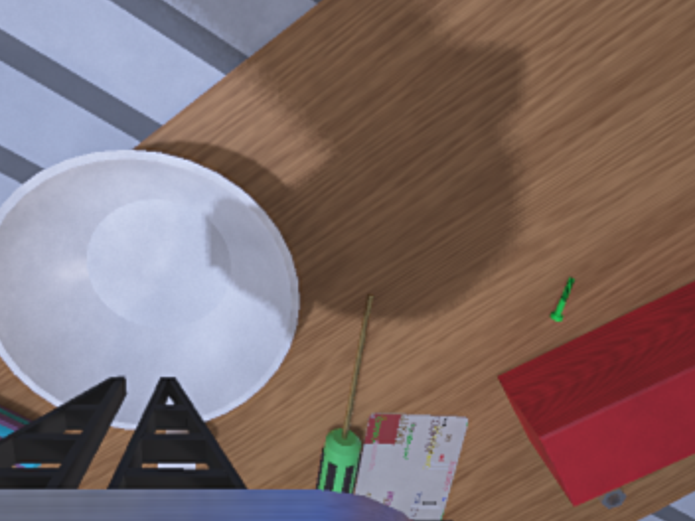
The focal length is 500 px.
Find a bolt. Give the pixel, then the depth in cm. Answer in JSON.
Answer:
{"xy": [563, 300], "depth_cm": 25.2}

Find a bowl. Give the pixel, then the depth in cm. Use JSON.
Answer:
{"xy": [137, 283], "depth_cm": 21.3}

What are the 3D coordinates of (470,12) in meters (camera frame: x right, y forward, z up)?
(0.048, 0.193, 0.097)

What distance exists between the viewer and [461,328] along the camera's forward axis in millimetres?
255

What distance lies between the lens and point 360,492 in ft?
0.949

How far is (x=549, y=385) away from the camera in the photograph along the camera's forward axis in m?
0.250

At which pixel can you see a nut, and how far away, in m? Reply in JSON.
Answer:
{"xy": [613, 498], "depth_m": 0.316}

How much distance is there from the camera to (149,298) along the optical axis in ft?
0.713

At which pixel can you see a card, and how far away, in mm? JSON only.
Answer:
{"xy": [411, 460], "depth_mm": 285}

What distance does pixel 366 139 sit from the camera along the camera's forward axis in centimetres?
20.7

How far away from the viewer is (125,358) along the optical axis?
0.216 m

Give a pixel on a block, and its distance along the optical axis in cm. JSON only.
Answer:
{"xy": [686, 373], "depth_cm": 22.7}

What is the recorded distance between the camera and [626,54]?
0.690ft

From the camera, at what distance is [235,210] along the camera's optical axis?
19.1 cm

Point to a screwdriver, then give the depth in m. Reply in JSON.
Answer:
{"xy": [342, 441], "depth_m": 0.257}
